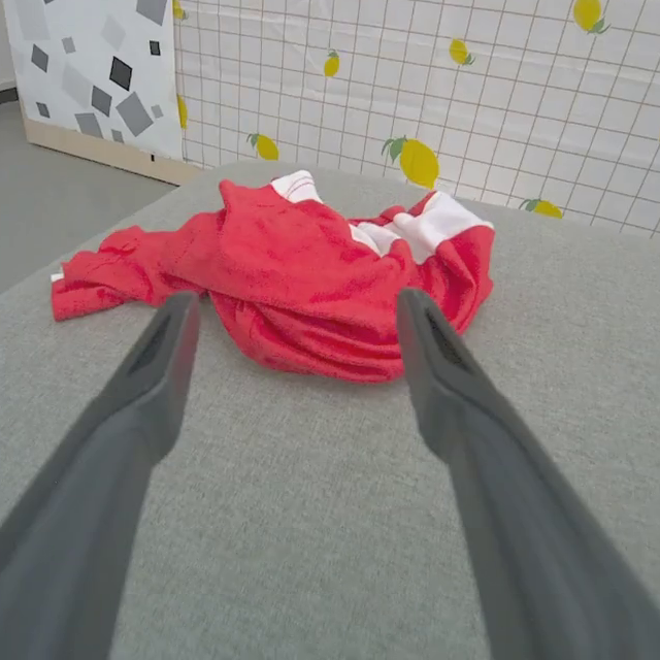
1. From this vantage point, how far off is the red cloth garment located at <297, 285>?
0.262 metres
